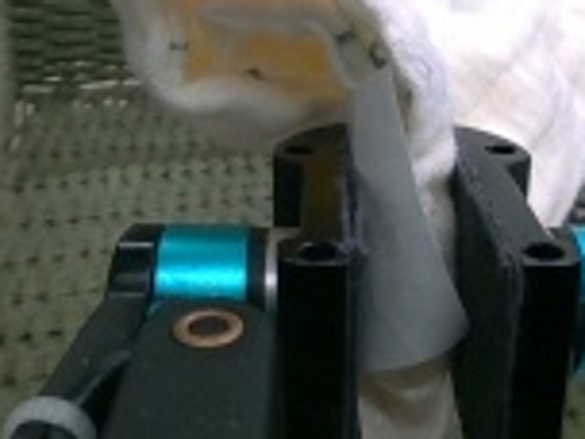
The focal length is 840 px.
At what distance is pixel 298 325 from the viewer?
8.1cm

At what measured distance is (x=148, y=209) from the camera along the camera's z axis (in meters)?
0.396

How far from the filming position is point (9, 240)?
0.373m

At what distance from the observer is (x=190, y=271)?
8.4cm

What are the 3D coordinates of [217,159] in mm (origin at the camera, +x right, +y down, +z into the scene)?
(-38, -31, 429)

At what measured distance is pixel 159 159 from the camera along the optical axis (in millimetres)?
428

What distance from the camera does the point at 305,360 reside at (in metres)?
0.082

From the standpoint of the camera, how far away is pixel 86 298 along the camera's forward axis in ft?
1.142

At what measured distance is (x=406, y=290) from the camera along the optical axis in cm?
9.3

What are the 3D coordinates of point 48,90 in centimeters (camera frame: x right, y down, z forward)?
(-13.7, -7.3, 47.0)

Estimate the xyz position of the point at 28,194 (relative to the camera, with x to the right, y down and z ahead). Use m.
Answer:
(-0.126, -0.013, 0.403)

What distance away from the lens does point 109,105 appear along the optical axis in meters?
0.469
